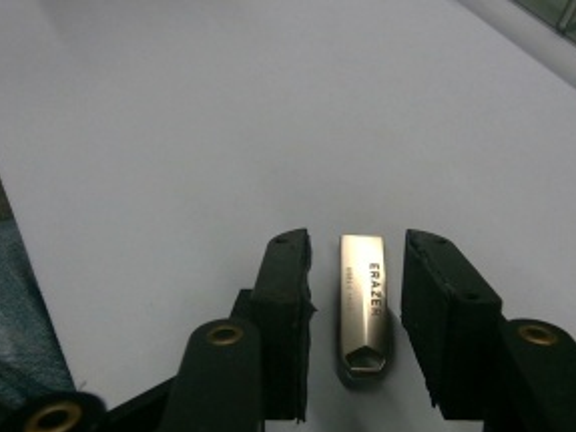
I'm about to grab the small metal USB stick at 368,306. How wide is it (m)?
0.012 m

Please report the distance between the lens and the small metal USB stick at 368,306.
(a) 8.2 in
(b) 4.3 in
b

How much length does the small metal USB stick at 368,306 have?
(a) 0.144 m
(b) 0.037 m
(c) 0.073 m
b

